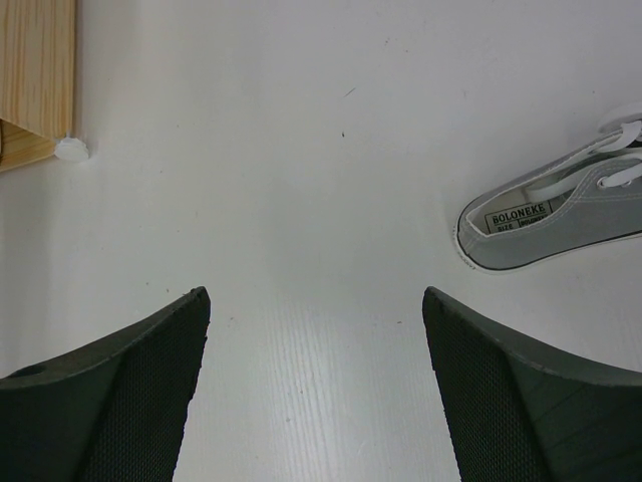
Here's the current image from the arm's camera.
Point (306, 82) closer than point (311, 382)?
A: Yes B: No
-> B
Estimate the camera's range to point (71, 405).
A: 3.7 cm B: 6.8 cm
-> B
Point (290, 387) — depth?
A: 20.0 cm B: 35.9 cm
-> B
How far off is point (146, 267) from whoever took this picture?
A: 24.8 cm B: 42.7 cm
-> B
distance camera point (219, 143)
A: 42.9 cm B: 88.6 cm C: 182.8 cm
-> A
